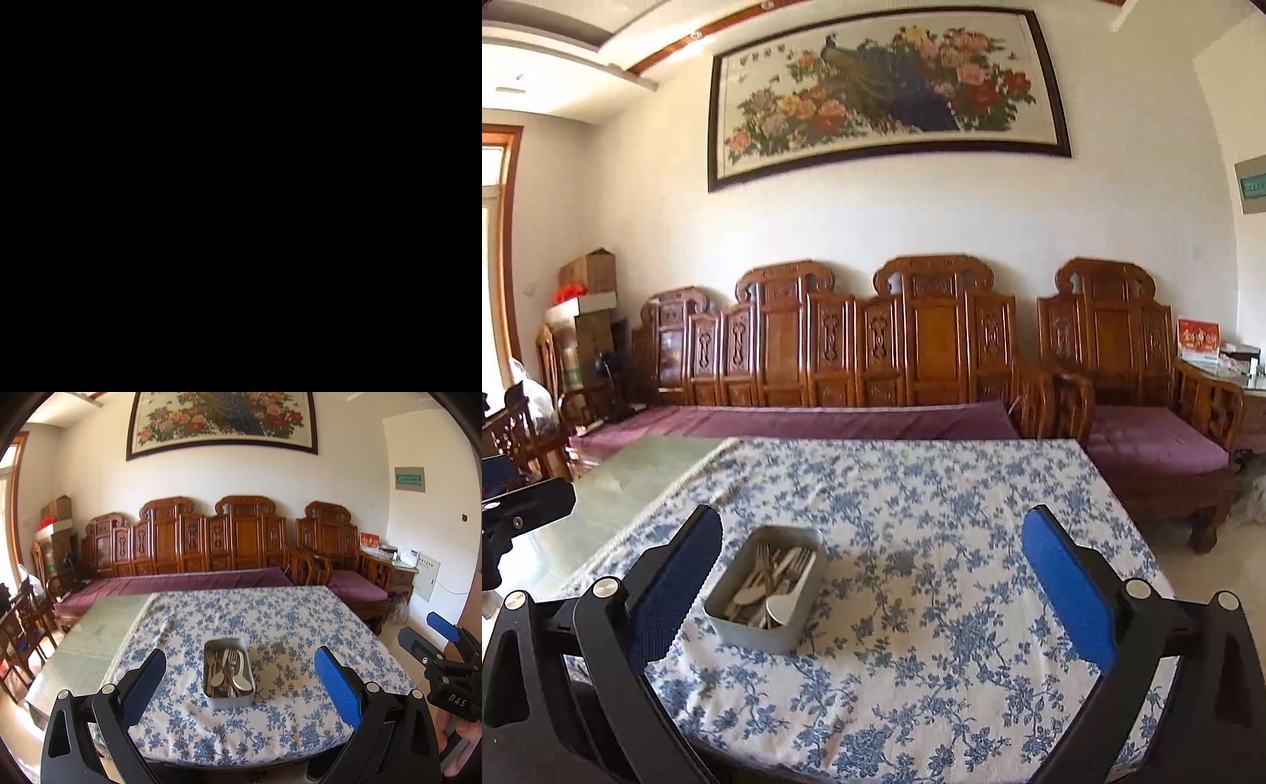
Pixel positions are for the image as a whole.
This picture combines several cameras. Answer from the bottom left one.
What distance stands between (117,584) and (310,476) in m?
1.997

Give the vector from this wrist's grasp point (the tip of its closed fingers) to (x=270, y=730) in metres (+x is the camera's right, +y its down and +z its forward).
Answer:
(0.067, 0.265, 0.204)

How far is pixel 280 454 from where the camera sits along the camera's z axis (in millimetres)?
1279

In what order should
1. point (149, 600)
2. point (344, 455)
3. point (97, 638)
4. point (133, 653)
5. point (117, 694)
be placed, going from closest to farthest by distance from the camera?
point (117, 694), point (133, 653), point (97, 638), point (149, 600), point (344, 455)

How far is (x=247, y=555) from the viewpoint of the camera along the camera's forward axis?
156.0cm

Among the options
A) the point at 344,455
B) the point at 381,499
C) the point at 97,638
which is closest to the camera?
the point at 97,638

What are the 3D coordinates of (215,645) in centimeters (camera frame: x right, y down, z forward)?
(-7.8, 14.5, 55.0)

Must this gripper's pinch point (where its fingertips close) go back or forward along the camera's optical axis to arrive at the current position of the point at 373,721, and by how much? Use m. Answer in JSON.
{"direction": "back", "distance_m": 0.085}

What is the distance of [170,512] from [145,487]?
1.249 ft

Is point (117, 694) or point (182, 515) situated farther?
point (182, 515)

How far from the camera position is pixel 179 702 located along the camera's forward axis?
39.3 cm

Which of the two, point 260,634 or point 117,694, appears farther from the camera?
point 260,634

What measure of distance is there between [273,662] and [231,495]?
4.665 ft

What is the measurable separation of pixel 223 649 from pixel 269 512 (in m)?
1.312

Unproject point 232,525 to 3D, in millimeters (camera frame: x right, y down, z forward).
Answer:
(-67, -608, 1489)

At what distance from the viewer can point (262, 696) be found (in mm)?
421

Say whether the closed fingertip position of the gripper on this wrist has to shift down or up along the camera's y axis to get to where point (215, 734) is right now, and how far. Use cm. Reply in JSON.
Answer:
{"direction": "down", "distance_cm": 26.7}

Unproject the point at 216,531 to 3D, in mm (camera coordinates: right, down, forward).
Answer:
(-203, -558, 1496)

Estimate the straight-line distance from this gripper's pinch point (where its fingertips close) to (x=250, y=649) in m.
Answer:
0.471

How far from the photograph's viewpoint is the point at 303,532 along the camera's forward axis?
1545mm

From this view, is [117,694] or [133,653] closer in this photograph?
[117,694]

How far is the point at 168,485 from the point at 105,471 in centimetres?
77.7

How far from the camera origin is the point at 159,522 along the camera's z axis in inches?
56.18

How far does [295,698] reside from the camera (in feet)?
1.345

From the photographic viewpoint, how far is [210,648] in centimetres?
54.6

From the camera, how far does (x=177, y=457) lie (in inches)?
48.43

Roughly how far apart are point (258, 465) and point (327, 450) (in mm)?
746
